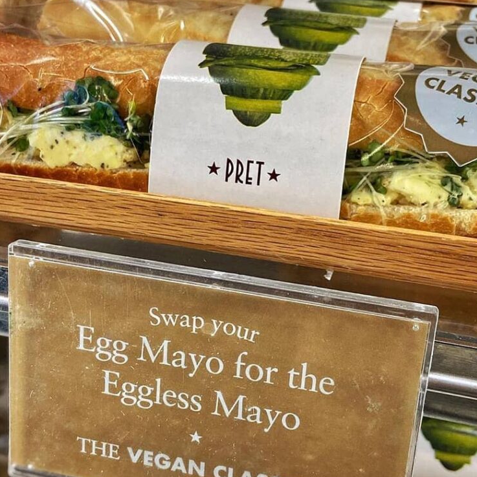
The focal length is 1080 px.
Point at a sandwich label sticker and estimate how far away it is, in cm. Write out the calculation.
Pixel: (252, 126)
Edge pixels: (155, 122), (348, 130)
Size in pixels = sqrt((348 - 155)**2 + (130 - 122)**2) = 193 px
Real size ~ 7.4 cm
Distance from the camera = focal length * real size / size in pixels = 1080 * 7.4 / 193 = 41.4 cm
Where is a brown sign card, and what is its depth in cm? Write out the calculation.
Pixel: (218, 391)
Edge pixels: (12, 345), (413, 437)
Size in pixels = sqrt((413 - 12)**2 + (437 - 345)**2) = 411 px
Real size ~ 15.0 cm
Distance from the camera = focal length * real size / size in pixels = 1080 * 15.0 / 411 = 39.4 cm
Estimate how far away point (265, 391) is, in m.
0.39
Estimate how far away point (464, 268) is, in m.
0.40
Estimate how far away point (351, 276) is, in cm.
42.0
